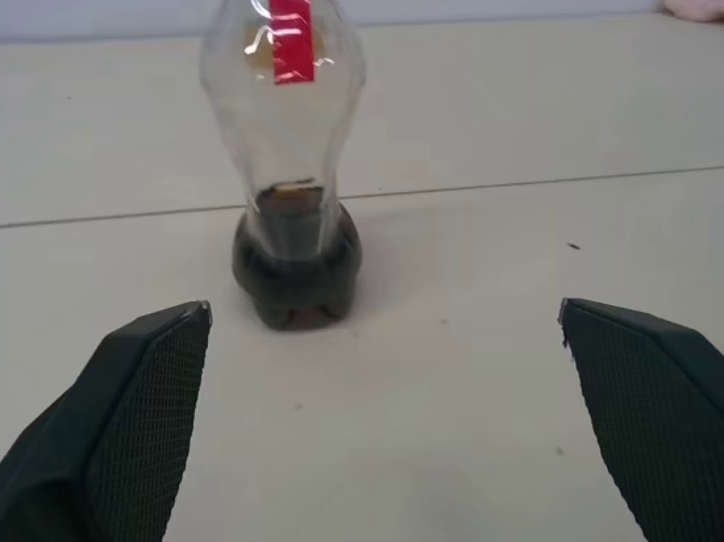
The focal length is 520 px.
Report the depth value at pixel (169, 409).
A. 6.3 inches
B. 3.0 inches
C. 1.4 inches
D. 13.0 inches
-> B
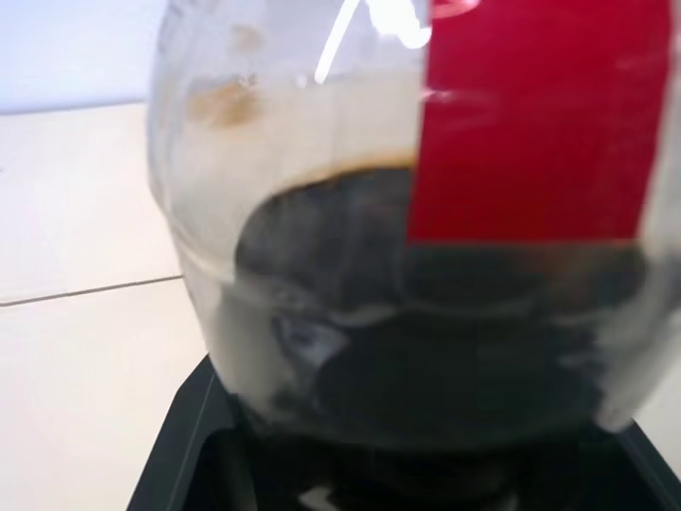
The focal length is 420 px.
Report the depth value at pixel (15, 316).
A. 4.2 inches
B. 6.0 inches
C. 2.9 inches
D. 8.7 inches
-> D
